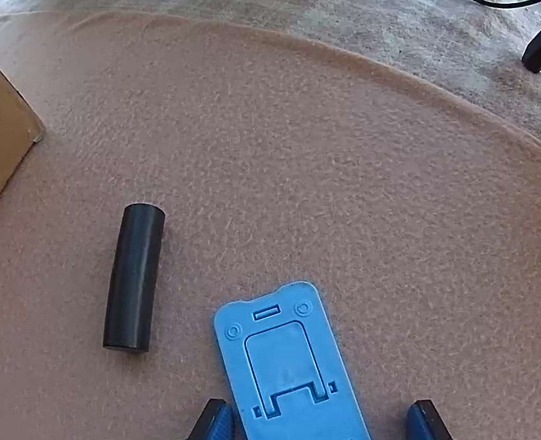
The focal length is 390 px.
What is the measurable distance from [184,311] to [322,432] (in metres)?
0.06

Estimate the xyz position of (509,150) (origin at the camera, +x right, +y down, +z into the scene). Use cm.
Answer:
(10.4, -3.7, 14.9)

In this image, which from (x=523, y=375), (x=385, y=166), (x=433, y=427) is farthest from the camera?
(x=385, y=166)

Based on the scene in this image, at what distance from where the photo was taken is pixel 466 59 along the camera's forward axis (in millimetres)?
179

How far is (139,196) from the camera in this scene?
15.7 centimetres

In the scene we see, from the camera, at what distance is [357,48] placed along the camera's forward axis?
0.606ft

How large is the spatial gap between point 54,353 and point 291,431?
0.326ft

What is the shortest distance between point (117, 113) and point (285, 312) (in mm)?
134

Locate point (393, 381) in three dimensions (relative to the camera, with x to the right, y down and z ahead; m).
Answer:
(0.040, 0.052, 0.114)

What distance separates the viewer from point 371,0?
0.21m

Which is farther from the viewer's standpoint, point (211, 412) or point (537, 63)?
point (537, 63)

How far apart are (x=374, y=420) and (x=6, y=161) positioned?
20.7 centimetres

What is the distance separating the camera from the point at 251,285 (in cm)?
13.4

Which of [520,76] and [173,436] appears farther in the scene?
[520,76]

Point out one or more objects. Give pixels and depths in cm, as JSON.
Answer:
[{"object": "black cylinder", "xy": [135, 277], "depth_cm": 12.7}, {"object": "flat blue phone stand", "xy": [298, 399], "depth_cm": 10.8}]

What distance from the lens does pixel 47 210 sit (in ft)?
0.53

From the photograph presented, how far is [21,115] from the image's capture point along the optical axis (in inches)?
6.53

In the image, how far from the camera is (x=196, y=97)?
0.584 ft
